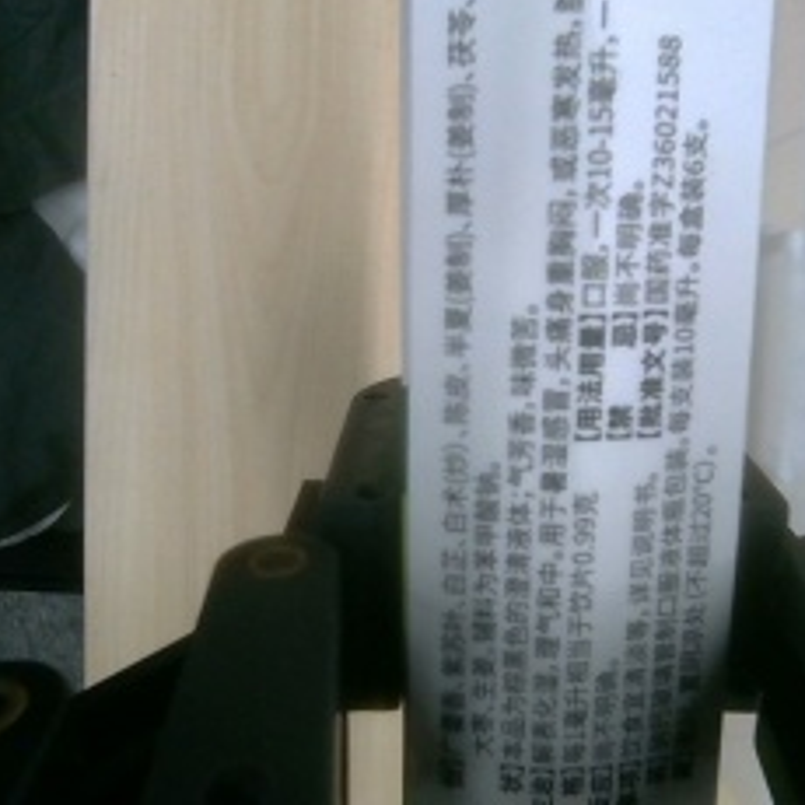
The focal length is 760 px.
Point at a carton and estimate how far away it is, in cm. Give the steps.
Position in the image: (586, 316)
Opposite edges: (403, 381), (746, 387)
Apparent size = √((746 − 403)² + (387 − 381)²) = 343 px
Physical size ≈ 3.1 cm
Distance from the camera = focal length × physical size / apparent size = 760 × 3.1 / 343 = 6.9 cm
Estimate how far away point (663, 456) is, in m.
0.069
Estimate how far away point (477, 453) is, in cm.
6.9
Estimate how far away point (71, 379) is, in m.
0.355
